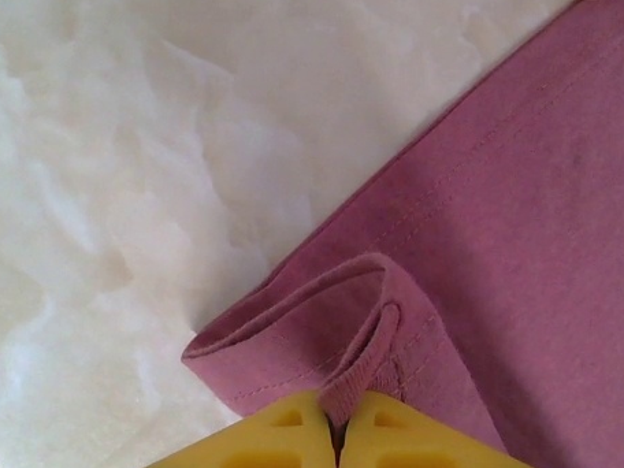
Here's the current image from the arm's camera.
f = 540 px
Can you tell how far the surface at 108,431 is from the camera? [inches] 6.4 in, roughly.
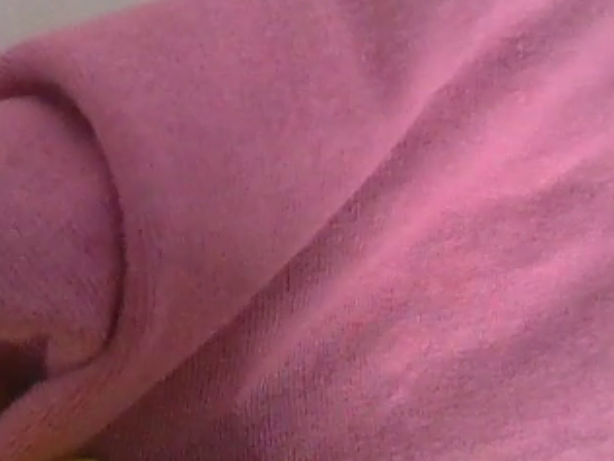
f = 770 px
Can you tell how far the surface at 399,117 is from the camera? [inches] 4.2 in, roughly.
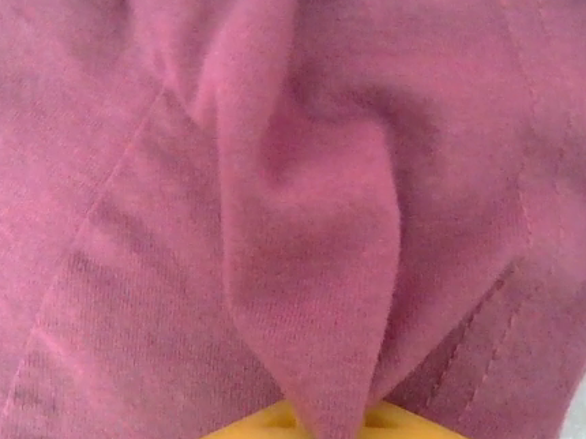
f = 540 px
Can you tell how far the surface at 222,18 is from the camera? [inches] 3.7 in, roughly.
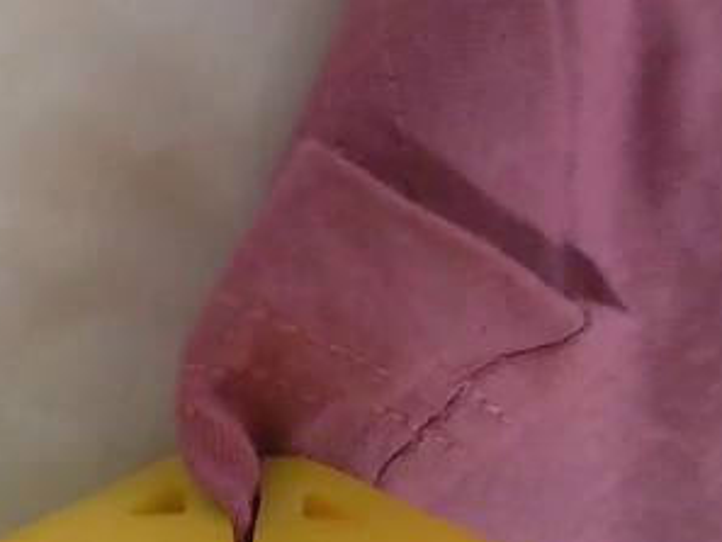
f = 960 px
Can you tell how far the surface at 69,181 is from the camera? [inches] 3.4 in, roughly.
